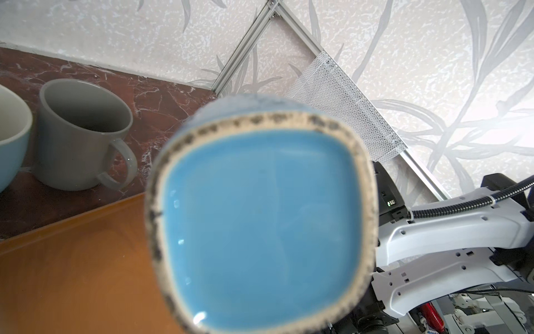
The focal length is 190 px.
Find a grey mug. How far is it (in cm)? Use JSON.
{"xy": [84, 117], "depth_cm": 25.0}
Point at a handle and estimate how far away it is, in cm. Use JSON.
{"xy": [119, 145], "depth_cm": 22.7}
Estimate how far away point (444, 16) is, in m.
0.50
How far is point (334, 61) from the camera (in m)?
0.59
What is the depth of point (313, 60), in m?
0.65
